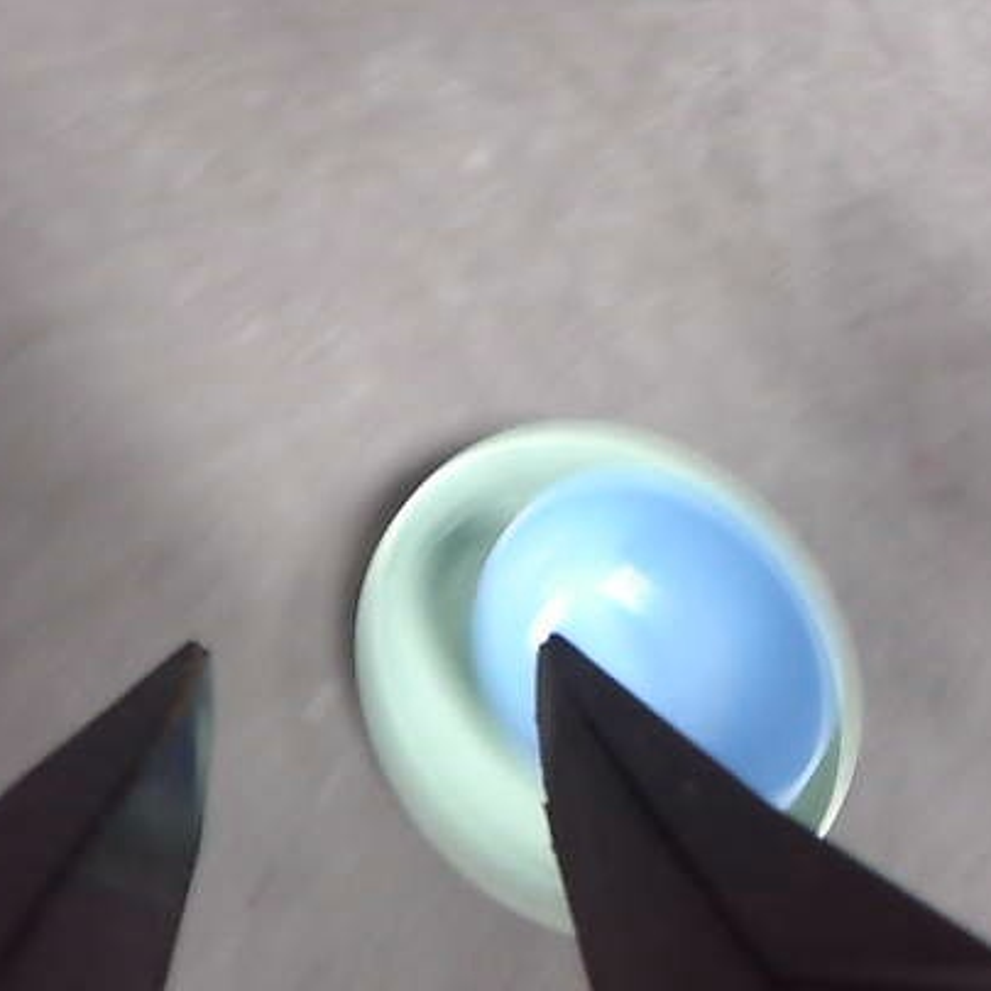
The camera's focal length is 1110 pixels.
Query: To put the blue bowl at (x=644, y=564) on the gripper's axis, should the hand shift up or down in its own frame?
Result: Go down.
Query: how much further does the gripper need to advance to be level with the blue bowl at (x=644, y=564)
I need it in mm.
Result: Roughly 305 mm ahead of the tips.
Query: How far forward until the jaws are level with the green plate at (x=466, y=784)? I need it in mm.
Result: Close to 235 mm.
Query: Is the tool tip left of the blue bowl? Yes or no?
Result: yes
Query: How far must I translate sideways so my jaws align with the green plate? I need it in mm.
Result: From here, 32 mm right.
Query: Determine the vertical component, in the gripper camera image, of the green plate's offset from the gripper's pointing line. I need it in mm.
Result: You need 207 mm down.
